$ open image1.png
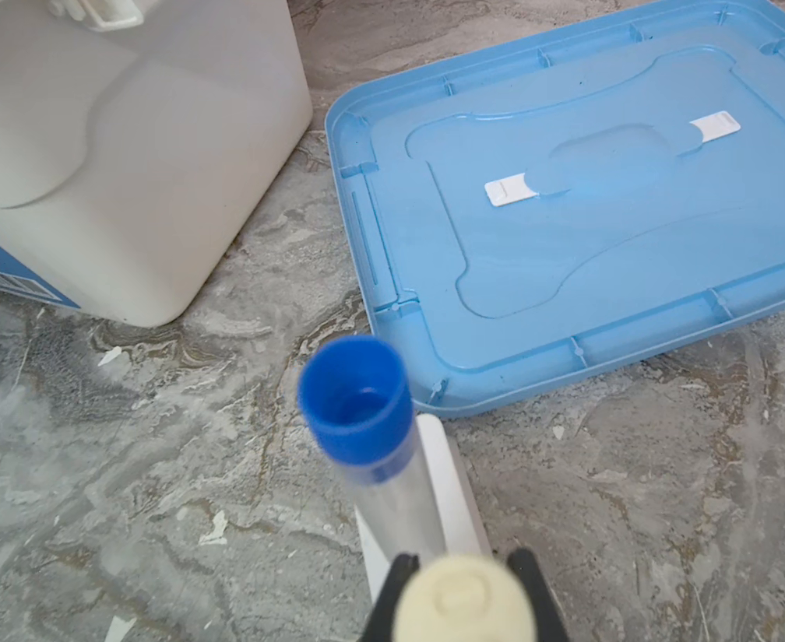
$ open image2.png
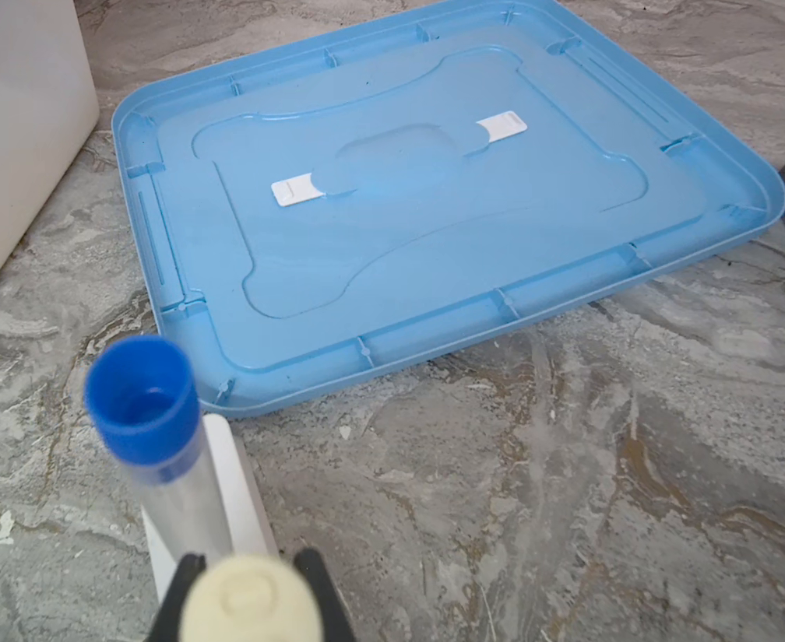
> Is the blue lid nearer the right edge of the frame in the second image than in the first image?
no
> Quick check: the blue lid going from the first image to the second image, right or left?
left
